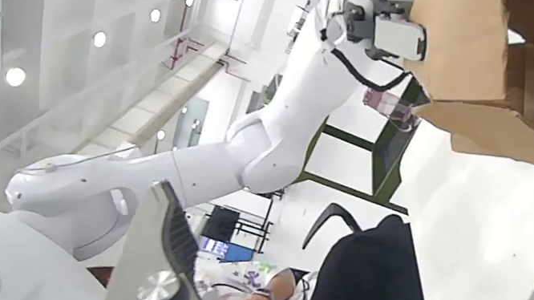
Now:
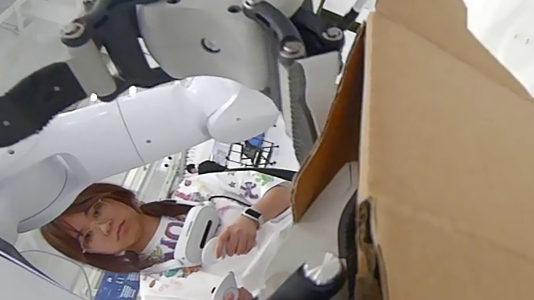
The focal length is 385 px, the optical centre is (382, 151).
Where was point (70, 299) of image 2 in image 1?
out of view
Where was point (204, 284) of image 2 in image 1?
out of view
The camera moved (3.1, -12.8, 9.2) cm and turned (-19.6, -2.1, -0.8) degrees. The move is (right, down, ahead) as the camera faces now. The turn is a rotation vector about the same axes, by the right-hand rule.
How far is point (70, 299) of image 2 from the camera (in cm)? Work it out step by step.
Same point in image 1: out of view, so can't triangulate
Estimated depth ≈ 36.4 cm
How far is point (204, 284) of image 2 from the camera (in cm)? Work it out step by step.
Same point in image 1: out of view, so can't triangulate
Estimated depth ≈ 88.3 cm
